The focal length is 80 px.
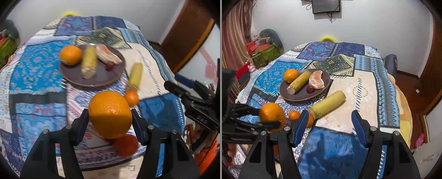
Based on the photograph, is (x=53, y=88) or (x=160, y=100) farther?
(x=160, y=100)

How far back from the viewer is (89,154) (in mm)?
123

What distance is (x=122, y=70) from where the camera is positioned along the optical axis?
21.7cm

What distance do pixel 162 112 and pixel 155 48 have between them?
1.971m

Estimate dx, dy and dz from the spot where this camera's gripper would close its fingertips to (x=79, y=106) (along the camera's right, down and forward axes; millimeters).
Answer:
(-65, 4, 40)

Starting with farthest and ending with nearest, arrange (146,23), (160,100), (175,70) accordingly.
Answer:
(146,23)
(175,70)
(160,100)

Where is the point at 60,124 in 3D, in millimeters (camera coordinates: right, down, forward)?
(-102, 73, 140)

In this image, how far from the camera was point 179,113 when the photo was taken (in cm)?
22.3

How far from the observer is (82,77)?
198mm

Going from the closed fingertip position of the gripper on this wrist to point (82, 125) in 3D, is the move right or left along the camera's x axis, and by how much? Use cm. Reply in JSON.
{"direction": "left", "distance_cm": 2.9}

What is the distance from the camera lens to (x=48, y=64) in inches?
7.81

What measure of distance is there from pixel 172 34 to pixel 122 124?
2.215m

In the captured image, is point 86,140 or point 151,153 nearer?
point 151,153

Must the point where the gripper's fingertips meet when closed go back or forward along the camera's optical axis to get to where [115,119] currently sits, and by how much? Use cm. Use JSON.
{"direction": "back", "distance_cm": 4.3}

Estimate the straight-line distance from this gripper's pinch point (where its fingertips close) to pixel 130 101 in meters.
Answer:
0.068

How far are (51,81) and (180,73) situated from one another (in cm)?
144.9

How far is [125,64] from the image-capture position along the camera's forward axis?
23.4cm

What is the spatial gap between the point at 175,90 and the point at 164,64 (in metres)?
0.302

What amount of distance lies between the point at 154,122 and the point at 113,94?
0.162m

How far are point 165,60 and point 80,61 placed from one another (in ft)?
6.922

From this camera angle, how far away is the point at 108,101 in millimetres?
95

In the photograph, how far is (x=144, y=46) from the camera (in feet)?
1.242

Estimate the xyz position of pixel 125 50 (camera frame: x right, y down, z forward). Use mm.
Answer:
(61, -149, 308)

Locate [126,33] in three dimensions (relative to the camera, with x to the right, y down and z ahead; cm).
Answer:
(9.4, -30.9, 39.9)

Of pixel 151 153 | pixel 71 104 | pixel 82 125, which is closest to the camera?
pixel 151 153

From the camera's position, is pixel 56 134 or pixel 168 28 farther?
pixel 168 28

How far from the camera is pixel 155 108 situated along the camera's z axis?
0.694ft
